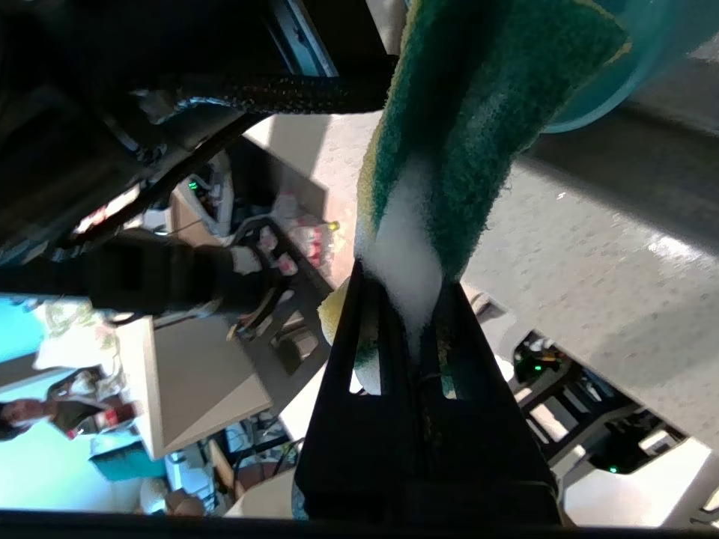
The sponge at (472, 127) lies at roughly 3.5 inches from the camera.
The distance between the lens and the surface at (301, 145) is 19.2 inches.
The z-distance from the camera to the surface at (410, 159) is 3.7 inches.
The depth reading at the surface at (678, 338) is 10.3 inches.
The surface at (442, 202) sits 3.7 inches from the camera.
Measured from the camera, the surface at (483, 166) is 3.5 inches away.
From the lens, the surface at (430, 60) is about 3.4 inches away.
